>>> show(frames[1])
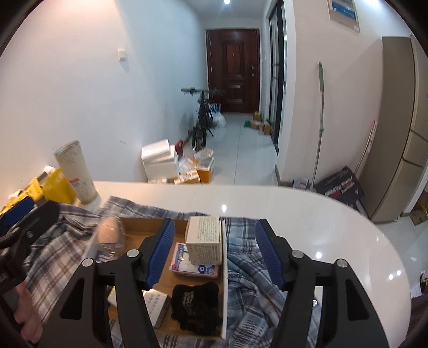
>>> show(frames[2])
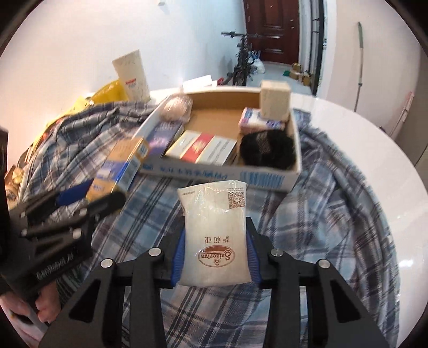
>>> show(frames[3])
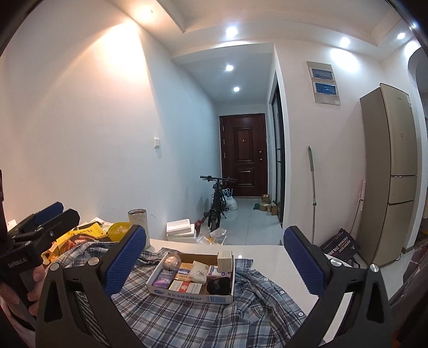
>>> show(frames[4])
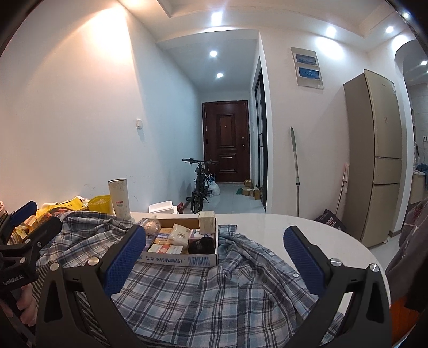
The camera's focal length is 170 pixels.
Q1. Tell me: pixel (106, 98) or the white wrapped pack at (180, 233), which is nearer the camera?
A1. white wrapped pack at (180, 233)

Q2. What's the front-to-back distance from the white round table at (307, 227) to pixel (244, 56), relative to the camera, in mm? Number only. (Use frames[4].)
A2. 1499

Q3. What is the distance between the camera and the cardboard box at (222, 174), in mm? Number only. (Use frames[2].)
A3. 185

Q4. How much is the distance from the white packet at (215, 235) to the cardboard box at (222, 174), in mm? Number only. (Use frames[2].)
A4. 91

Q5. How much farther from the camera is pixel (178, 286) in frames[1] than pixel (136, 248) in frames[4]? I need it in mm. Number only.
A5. 98

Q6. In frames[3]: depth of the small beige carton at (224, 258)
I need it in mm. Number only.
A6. 430

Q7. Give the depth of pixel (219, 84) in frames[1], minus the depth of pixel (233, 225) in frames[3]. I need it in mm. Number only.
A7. 757

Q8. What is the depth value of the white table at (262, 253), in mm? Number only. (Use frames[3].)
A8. 577

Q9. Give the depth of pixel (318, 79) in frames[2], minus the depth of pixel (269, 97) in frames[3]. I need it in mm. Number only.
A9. -1101

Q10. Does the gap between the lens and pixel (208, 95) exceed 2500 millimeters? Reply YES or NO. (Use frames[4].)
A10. YES

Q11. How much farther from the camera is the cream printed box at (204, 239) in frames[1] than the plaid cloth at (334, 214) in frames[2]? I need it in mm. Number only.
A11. 43

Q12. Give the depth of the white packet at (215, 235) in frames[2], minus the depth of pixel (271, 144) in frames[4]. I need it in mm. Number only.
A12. -1462

